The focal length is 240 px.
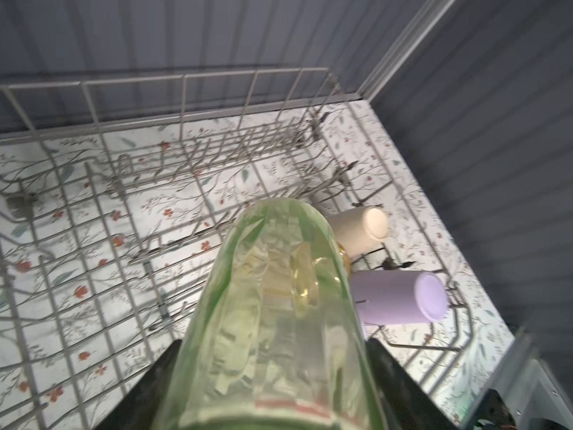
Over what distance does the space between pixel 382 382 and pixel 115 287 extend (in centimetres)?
37.3

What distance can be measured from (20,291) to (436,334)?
2.316 feet

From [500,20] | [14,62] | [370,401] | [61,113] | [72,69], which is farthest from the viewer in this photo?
[500,20]

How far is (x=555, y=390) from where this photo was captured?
60.2 centimetres

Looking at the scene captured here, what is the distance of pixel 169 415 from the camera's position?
59mm

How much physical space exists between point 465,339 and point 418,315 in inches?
13.75

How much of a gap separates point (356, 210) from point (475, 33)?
510mm

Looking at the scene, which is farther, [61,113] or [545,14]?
[545,14]

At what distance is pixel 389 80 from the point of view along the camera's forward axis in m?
0.731

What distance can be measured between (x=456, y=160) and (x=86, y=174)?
81.0 cm

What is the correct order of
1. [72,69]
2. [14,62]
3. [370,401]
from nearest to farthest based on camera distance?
[370,401]
[14,62]
[72,69]

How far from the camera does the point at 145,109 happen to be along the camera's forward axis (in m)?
0.443

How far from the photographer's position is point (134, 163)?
1.294 feet

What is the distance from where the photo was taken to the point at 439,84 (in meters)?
0.633

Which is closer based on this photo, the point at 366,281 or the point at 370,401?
the point at 370,401

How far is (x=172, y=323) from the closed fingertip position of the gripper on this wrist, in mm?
304

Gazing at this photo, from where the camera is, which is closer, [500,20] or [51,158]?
[51,158]

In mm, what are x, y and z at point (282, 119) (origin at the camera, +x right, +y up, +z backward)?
(-12, 213, -579)

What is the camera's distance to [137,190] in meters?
0.383

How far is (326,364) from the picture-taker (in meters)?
0.064

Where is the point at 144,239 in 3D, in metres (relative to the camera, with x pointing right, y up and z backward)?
(-0.220, -0.036, -0.361)

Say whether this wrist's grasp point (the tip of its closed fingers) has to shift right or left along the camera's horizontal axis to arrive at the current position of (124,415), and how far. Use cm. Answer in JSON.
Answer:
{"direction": "left", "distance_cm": 3.1}

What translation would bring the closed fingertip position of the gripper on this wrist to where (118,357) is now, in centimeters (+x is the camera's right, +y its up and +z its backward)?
(-21.2, -12.1, -20.5)

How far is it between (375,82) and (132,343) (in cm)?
83.9

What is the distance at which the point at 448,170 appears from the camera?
2.203ft

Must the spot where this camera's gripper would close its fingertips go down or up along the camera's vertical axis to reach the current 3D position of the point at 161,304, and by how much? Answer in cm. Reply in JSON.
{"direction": "down", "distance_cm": 7.0}

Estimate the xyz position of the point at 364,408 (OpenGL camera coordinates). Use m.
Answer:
(0.020, -0.047, -0.064)
